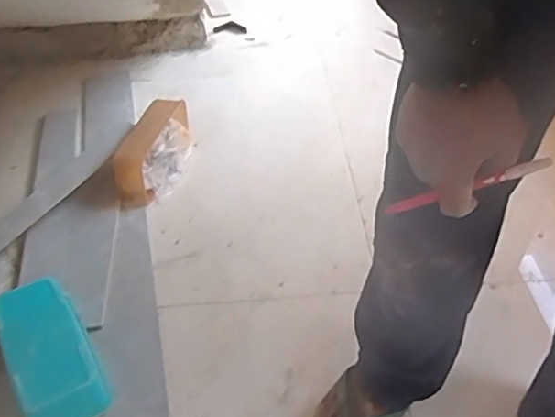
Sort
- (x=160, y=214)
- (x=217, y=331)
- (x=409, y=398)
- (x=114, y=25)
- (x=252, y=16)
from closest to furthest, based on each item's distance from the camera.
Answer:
(x=409, y=398), (x=217, y=331), (x=160, y=214), (x=114, y=25), (x=252, y=16)

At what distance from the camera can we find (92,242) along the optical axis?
113.7cm

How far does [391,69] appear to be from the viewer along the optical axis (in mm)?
1561

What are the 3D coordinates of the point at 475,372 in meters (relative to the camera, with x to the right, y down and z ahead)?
(0.313, 0.258, 0.877)

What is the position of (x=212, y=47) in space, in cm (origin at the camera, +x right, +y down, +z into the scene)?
(-19.9, -49.7, 176.9)

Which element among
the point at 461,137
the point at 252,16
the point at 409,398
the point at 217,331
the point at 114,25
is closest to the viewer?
the point at 461,137

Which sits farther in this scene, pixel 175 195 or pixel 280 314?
pixel 175 195

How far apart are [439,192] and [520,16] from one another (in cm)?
15.2

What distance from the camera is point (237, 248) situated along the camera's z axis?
1114 mm

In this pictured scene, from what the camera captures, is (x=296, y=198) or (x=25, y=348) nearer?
(x=25, y=348)

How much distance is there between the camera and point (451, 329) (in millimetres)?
742

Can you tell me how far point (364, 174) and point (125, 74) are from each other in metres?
0.802

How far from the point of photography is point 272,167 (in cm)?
130.4

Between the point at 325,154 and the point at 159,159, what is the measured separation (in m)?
0.384

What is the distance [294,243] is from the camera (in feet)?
3.675

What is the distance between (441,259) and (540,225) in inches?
23.86

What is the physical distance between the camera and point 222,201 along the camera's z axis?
1.220 metres

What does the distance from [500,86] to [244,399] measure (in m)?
0.617

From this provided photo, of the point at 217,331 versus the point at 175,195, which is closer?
the point at 217,331

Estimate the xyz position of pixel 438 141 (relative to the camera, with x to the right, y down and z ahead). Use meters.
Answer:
(0.136, -0.056, 0.479)

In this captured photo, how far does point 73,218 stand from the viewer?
116.1cm

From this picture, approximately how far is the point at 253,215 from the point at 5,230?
1.579 ft

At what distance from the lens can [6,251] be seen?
1097mm
